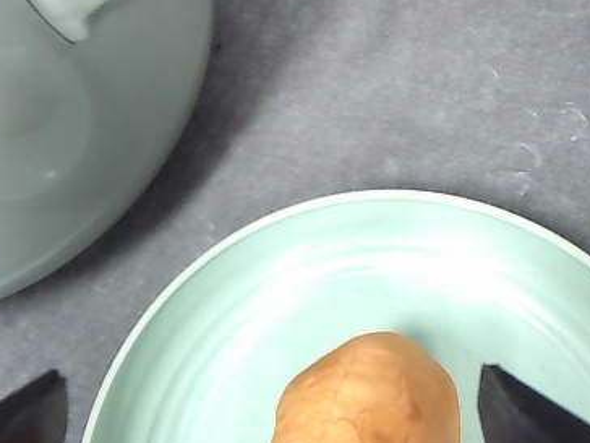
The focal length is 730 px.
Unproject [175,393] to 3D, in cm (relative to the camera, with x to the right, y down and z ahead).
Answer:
(-4.4, 6.3, 26.9)

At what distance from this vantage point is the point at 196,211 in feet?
1.01

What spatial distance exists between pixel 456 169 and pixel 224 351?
112 millimetres

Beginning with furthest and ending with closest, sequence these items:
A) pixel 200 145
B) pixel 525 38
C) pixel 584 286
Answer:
pixel 200 145, pixel 525 38, pixel 584 286

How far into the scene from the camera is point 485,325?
0.25m

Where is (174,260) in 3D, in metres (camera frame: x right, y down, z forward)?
(-0.050, 0.016, 0.303)

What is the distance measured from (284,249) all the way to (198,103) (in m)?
0.10

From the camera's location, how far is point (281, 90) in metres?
0.32

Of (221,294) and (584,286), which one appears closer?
(584,286)

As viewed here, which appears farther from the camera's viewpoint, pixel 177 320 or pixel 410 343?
pixel 177 320

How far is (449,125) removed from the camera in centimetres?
29.3

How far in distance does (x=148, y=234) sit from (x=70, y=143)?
7.3 cm

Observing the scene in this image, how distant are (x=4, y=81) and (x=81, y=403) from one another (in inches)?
5.31

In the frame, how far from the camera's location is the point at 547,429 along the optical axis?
4.06 inches

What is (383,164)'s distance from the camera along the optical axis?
29.4 cm

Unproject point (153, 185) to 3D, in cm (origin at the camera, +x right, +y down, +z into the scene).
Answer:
(-6.2, -1.6, 32.0)

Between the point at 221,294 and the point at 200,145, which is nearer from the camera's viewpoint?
the point at 221,294

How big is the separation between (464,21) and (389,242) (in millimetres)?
107

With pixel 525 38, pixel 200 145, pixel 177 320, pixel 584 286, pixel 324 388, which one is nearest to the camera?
pixel 324 388

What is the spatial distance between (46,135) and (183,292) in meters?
0.07

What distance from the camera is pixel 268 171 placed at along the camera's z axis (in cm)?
30.7

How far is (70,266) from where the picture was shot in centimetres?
31.6

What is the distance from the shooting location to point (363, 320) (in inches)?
10.48
